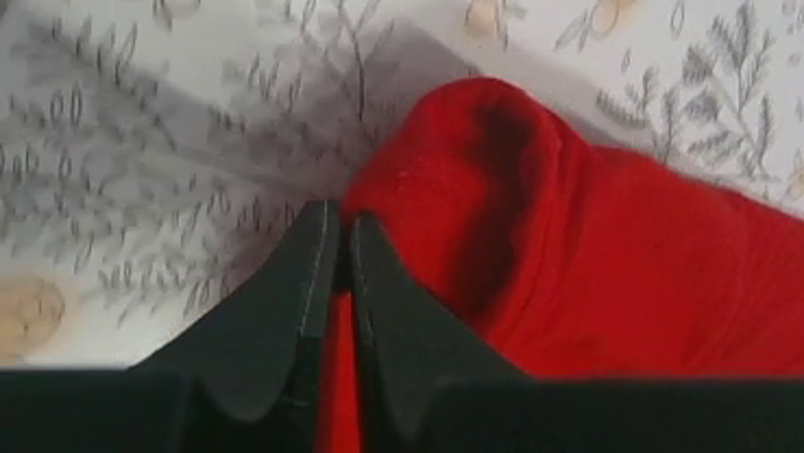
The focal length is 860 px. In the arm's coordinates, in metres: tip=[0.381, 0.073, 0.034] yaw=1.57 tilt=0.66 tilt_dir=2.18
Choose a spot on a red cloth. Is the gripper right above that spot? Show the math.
Red cloth: at (589, 260)
Going straight down, the gripper lands at: (283, 170)
Offset right in the image ~ 0.076 m
Offset up in the image ~ -0.045 m
Image right, in the arm's axes = (cos(yaw), sin(yaw)) = (cos(1.57), sin(1.57)) = (0.001, 1.000)
Image up, in the arm's axes = (-sin(yaw), cos(yaw)) = (-1.000, 0.001)
Move = offset right * image right + offset up * image up = 0.076 * (0.001, 1.000) + (-0.045) * (-1.000, 0.001) = (0.045, 0.076) m
Goal = tip + move = (0.381, 0.073) + (0.045, 0.076) = (0.426, 0.149) m
Length of the move = sqrt(0.045**2 + 0.076**2) = 0.088 m
Lined up (within 0.02 m)? 0.088 >= 0.02, so no
